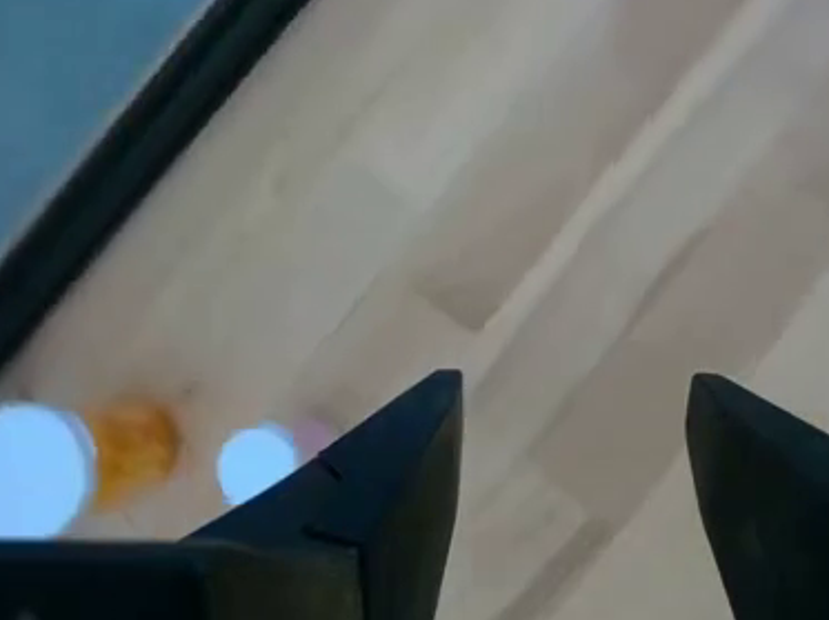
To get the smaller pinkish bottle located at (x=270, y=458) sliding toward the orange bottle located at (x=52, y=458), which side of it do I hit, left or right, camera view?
right
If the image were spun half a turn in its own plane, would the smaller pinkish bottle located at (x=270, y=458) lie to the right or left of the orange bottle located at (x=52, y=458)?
left
